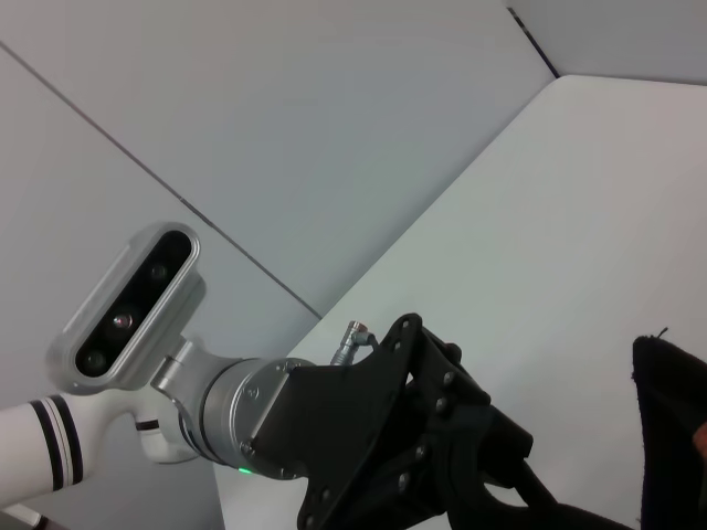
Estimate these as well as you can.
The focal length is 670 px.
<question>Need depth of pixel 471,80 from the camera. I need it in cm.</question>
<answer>Roughly 79.6 cm</answer>
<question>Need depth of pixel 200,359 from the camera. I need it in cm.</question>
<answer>Roughly 31.6 cm</answer>
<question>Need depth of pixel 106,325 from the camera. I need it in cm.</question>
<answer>Roughly 27.9 cm</answer>
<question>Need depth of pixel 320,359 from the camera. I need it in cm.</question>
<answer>Roughly 73.8 cm</answer>
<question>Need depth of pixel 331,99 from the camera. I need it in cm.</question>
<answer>Roughly 74.5 cm</answer>
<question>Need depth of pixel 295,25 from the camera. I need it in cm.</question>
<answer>Roughly 70.5 cm</answer>
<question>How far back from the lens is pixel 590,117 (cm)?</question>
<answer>Roughly 70.0 cm</answer>
